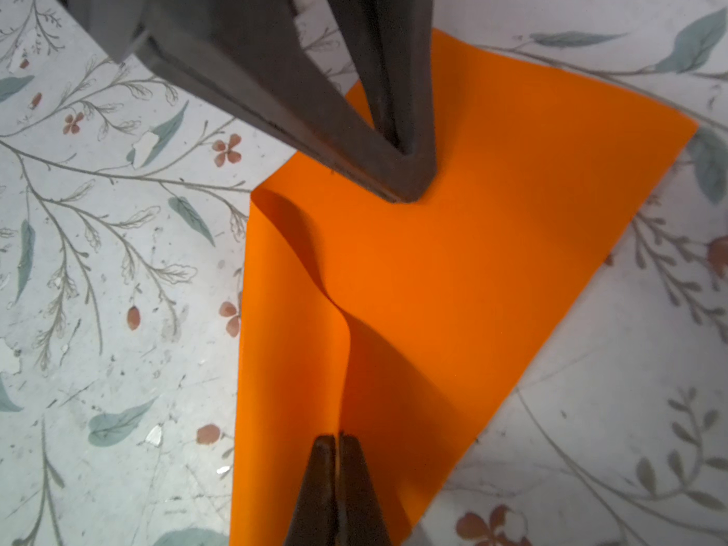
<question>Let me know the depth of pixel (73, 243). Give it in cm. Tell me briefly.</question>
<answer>The camera is separated from pixel (73, 243) by 13.5 centimeters.</answer>
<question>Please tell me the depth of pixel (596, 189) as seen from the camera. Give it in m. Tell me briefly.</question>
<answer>From the lens, pixel (596, 189) is about 0.106 meters away.</answer>
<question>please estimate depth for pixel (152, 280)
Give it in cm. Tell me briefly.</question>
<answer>The estimated depth of pixel (152, 280) from the camera is 12.5 centimeters.</answer>
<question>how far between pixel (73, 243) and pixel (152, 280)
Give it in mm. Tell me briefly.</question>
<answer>The distance from pixel (73, 243) to pixel (152, 280) is 44 millimeters.</answer>
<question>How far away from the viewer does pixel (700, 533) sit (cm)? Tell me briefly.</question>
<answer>Pixel (700, 533) is at a depth of 8.8 centimeters.</answer>
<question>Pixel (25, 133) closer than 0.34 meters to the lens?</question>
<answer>Yes.</answer>
